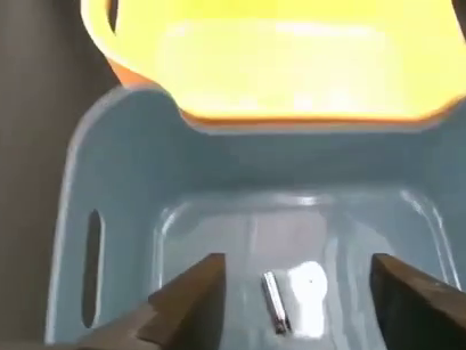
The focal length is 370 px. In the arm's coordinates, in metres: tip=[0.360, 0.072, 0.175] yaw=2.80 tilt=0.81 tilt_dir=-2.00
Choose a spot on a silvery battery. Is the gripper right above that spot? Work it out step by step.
Silvery battery: at (275, 302)
Going straight down, the gripper lands at: (253, 337)
Error right in the picture ≈ 0.015 m
Error up in the picture ≈ 0.024 m
Picture right, in the arm's axes = (cos(yaw), sin(yaw)) = (cos(2.80), sin(2.80)) = (-0.942, 0.335)
Picture up, in the arm's axes = (-sin(yaw), cos(yaw)) = (-0.335, -0.942)
Move = error right · picture right + error up · picture up = 0.015 · (-0.942, 0.335) + 0.024 · (-0.335, -0.942) = (-0.022, -0.018) m
Goal = tip + move = (0.360, 0.072) + (-0.022, -0.018) = (0.338, 0.054) m
Length of the move = √((-0.022)² + (-0.018)²) = 0.028 m
Lined up (within 0.02 m)? 0.028 ≥ 0.02, so no
